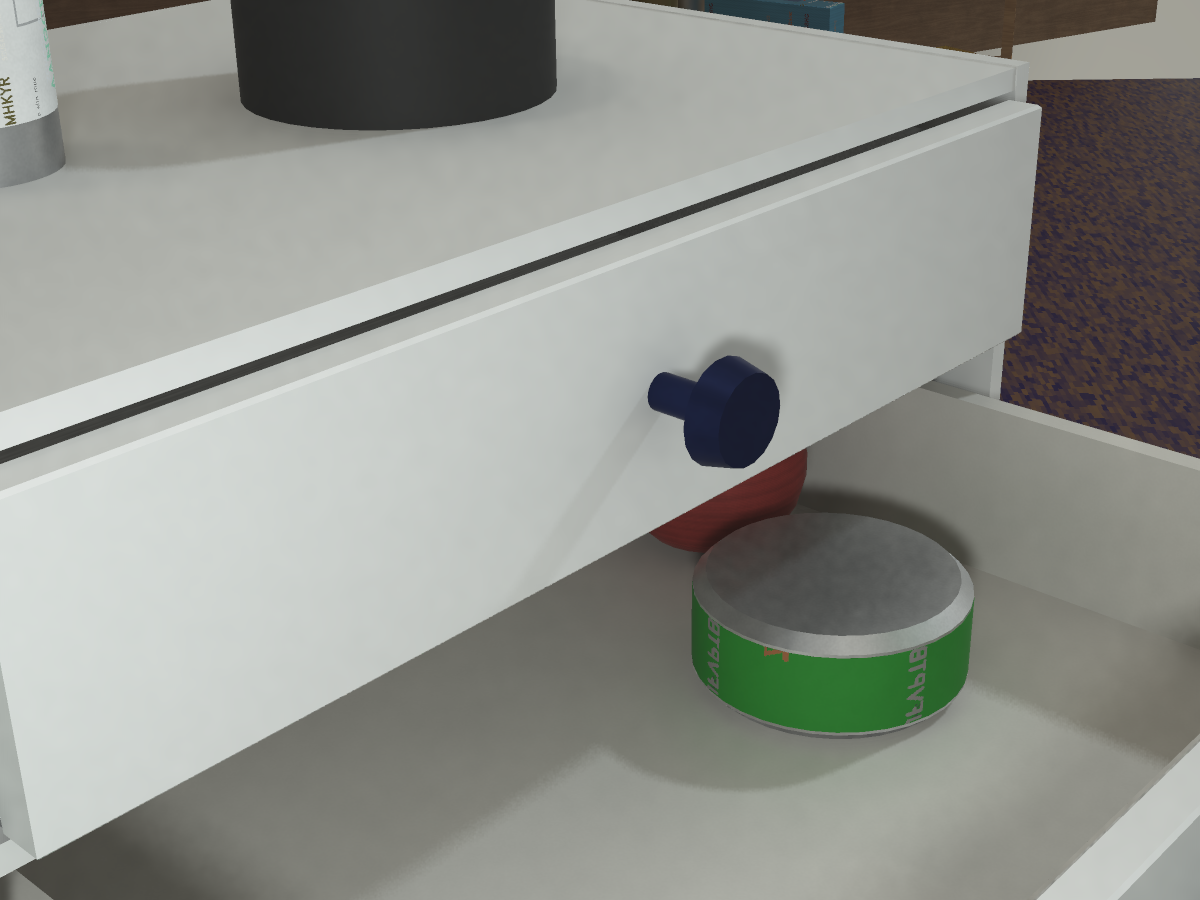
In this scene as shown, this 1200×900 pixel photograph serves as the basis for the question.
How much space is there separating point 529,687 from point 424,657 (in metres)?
0.04

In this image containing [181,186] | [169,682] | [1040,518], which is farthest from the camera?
[1040,518]

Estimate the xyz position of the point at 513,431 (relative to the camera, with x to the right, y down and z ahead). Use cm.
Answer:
(-2.0, -0.4, 39.7)

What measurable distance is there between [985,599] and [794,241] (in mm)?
179

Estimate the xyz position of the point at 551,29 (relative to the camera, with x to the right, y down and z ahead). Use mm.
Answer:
(-14, -123, 513)

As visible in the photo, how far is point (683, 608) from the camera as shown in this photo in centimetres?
58.0

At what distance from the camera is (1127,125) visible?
4722 millimetres

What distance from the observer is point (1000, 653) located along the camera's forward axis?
0.55 meters

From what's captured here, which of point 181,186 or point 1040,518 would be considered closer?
point 181,186

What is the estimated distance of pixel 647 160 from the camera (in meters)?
0.45

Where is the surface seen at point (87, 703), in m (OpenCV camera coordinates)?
(-0.096, 0.048, 0.328)

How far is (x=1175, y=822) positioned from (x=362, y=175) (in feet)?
0.81

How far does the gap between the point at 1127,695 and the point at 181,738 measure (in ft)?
0.99

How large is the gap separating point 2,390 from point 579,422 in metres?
0.14

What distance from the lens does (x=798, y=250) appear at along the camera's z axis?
462mm

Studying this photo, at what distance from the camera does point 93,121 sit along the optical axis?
0.50 metres

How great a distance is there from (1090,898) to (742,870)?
5.46 inches

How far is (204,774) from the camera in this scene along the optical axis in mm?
499

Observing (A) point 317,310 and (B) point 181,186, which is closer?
(A) point 317,310

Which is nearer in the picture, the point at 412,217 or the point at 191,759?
the point at 191,759

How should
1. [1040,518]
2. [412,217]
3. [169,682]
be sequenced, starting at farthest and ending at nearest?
[1040,518] → [412,217] → [169,682]

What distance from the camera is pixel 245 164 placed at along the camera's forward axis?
0.46m

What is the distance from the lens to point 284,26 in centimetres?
48.2
